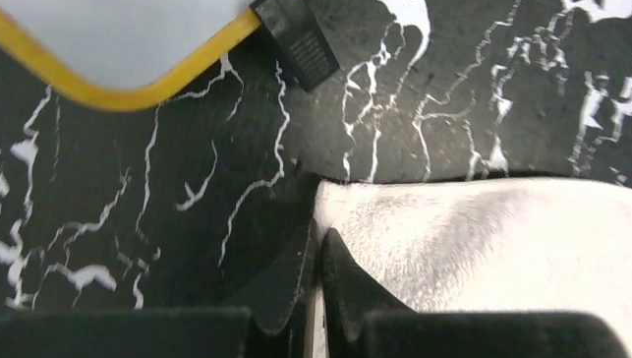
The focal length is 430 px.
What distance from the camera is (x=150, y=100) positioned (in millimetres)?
119

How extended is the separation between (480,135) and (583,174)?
0.048 meters

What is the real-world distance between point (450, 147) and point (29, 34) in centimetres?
13.4

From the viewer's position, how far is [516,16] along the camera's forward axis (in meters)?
0.154

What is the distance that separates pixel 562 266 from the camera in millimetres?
171

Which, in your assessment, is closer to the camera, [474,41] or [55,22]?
[55,22]

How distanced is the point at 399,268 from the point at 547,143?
0.250ft

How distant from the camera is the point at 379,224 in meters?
0.161

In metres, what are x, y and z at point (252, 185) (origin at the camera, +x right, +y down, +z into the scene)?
(-0.023, 0.002, 0.157)

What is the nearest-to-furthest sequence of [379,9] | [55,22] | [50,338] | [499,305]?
1. [50,338]
2. [55,22]
3. [379,9]
4. [499,305]

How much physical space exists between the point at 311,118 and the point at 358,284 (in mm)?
77

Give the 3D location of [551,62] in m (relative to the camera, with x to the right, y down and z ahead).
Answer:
(0.089, -0.044, 0.158)

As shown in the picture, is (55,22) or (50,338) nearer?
(50,338)

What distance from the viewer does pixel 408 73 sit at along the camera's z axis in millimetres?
155

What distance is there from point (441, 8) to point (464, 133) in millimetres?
46

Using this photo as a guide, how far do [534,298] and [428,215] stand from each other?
5.9 cm

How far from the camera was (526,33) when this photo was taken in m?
0.156

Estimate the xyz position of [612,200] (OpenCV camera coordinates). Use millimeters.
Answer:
(121, 9, 169)

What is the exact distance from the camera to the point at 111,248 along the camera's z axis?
15.6cm

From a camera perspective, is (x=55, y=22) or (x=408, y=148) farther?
(x=408, y=148)

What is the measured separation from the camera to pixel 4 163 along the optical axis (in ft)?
0.486

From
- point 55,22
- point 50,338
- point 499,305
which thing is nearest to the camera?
point 50,338

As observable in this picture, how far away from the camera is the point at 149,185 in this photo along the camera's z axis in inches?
6.04
